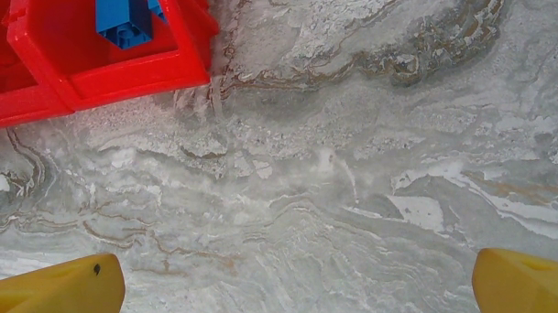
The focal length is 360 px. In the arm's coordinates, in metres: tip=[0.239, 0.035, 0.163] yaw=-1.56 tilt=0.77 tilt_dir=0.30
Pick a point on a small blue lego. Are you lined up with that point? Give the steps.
Small blue lego: pixel (123, 15)
Spot straight below the gripper: (360, 251)
Gap right in the image ≈ -0.171 m
Gap up in the image ≈ 0.185 m
Image right, in the arm's axes = (cos(yaw), sin(yaw)) = (cos(-1.56), sin(-1.56)) = (0.011, -1.000)
Image up, in the arm's axes = (-sin(yaw), cos(yaw)) = (1.000, 0.011)
Move = gap right × image right + gap up × image up = -0.171 × (0.011, -1.000) + 0.185 × (1.000, 0.011) = (0.183, 0.173) m
Target = tip + move = (0.239, 0.035) + (0.183, 0.173) = (0.422, 0.208) m
Length of the move = √(0.183² + 0.173²) = 0.252 m
Lined up (within 0.02 m)? 0.252 ≥ 0.02, so no
